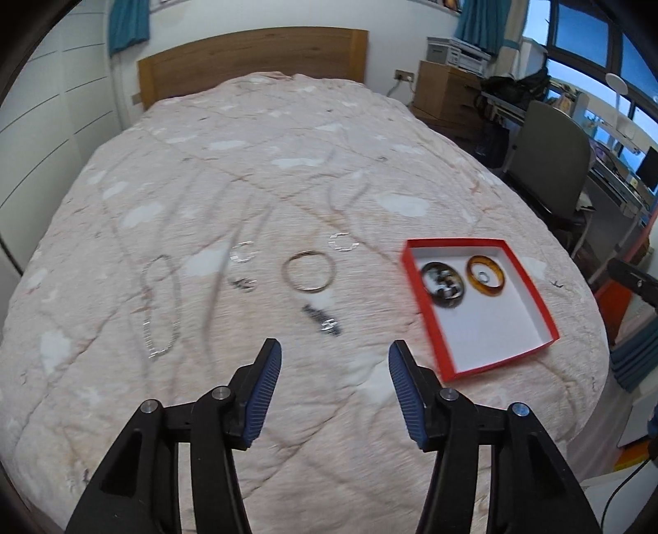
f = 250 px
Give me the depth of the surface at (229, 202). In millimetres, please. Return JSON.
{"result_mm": 431}

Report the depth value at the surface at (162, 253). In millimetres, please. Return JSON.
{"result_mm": 344}

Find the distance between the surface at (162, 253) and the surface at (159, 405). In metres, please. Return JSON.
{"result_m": 0.368}

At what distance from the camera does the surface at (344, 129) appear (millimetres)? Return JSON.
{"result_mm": 747}

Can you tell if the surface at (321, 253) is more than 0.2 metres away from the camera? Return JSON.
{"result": true}

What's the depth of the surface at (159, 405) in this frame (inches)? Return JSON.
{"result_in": 2.5}

